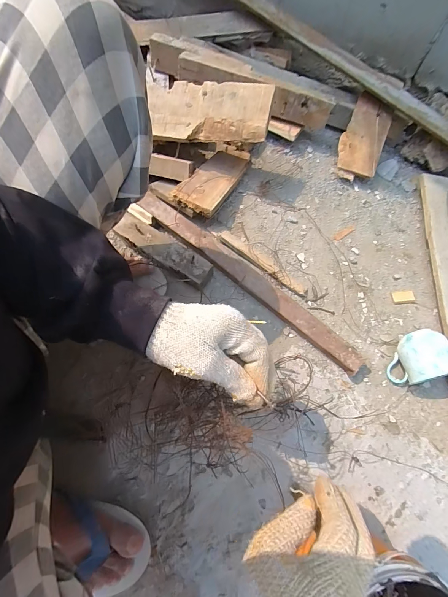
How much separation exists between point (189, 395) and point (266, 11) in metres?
0.749

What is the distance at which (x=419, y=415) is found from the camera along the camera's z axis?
479 millimetres

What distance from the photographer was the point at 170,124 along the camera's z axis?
0.556 m

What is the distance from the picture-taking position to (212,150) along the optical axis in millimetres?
661

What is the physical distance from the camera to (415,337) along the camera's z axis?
1.522ft

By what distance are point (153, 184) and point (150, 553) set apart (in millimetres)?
607

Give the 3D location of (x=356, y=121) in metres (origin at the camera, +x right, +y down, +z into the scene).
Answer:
(0.278, -0.370, 0.614)

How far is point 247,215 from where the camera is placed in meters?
0.604

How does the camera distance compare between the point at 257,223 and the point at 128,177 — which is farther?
the point at 257,223

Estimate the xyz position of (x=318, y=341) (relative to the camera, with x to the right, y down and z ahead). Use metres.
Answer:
(0.155, 0.070, 0.480)

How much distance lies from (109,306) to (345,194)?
57.0 cm

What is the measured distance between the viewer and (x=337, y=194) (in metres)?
0.624

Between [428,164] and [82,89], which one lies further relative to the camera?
[428,164]

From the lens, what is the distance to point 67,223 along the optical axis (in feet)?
0.853

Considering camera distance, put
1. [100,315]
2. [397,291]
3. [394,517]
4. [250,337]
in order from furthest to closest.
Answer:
1. [397,291]
2. [394,517]
3. [250,337]
4. [100,315]

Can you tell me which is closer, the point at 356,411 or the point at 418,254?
the point at 356,411

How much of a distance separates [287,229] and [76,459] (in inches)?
20.95

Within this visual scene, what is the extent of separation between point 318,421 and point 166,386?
249 millimetres

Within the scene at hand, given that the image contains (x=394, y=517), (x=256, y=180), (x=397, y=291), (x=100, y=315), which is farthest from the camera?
(x=256, y=180)

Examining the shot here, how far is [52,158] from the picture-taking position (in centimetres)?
24.5

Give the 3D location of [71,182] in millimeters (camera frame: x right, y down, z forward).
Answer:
(-134, -102, 258)

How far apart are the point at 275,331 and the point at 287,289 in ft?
0.271

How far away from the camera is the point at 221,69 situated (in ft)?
1.927
